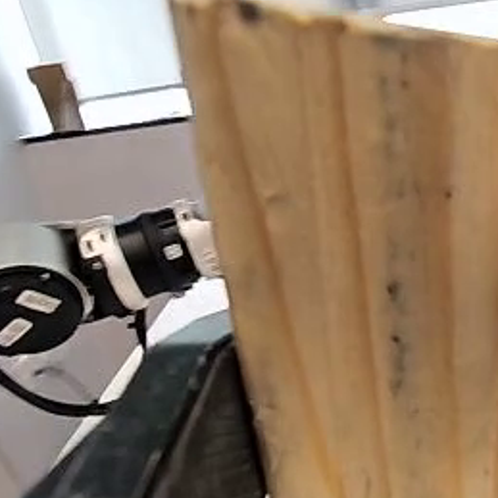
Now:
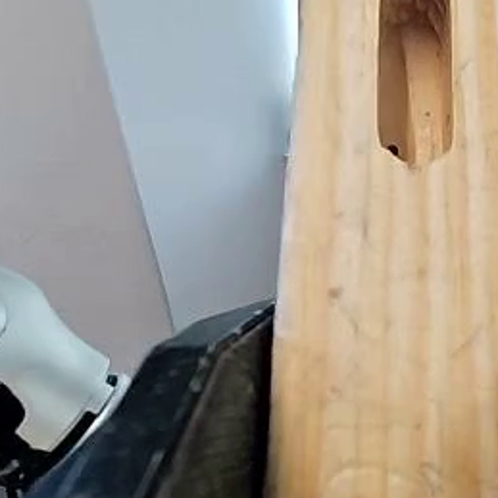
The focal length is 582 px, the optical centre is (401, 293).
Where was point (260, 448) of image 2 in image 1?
on the gripper
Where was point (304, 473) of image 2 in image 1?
moved
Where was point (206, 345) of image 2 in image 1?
on the gripper
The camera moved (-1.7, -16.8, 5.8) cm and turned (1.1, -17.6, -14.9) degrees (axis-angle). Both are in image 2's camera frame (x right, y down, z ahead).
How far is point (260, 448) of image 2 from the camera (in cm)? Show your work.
In image 1: it moves with the camera, so can't triangulate
Estimated depth ≈ 7.5 cm
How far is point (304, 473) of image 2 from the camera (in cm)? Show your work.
In image 1: it moved, so can't triangulate
Estimated depth ≈ 7.3 cm
